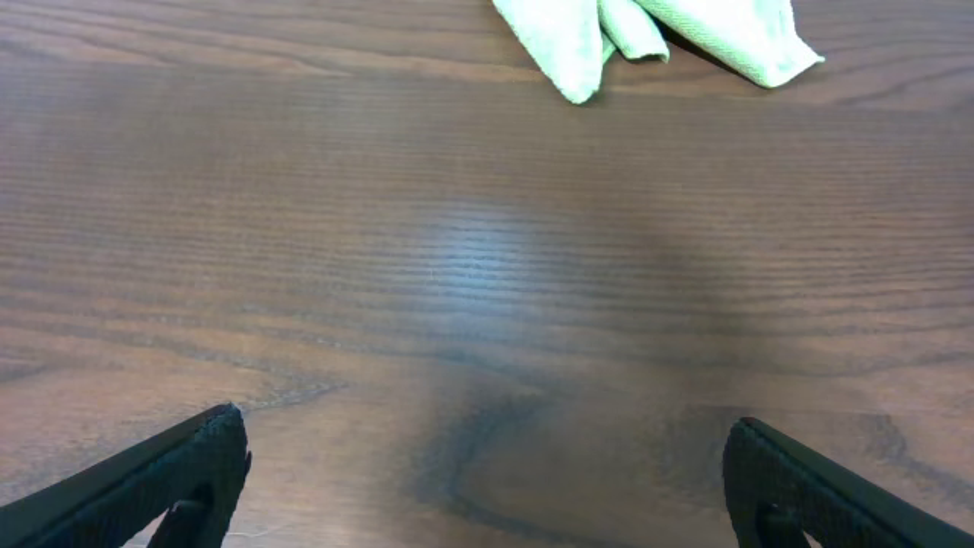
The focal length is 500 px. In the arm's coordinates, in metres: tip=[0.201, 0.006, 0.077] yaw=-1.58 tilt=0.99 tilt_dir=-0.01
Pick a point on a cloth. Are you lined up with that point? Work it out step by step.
Cloth: pixel (569, 31)
Where the gripper would land if lowered vertically: (480, 512)
Error right in the image ≈ 0.049 m
Error up in the image ≈ 0.246 m
Image right, in the arm's axes = (cos(yaw), sin(yaw)) = (cos(-1.58), sin(-1.58)) = (-0.009, -1.000)
Image up, in the arm's axes = (-sin(yaw), cos(yaw)) = (1.000, -0.009)
Move = error right · image right + error up · image up = 0.049 · (-0.009, -1.000) + 0.246 · (1.000, -0.009) = (0.246, -0.051) m
Goal = tip + move = (0.201, 0.006) + (0.246, -0.051) = (0.447, -0.045) m
Length of the move = √(0.246² + (-0.051)²) = 0.251 m
Lined up (within 0.02 m)? 0.251 ≥ 0.02, so no
